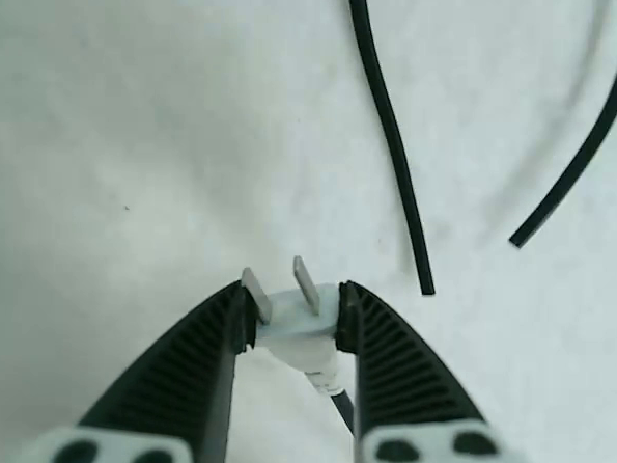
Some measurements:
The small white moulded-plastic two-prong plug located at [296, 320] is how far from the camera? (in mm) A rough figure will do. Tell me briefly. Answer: 127 mm from the camera.
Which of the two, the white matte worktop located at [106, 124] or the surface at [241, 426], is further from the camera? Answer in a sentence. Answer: The surface at [241, 426] is farther.
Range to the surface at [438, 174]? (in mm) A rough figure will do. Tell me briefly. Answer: Close to 164 mm.
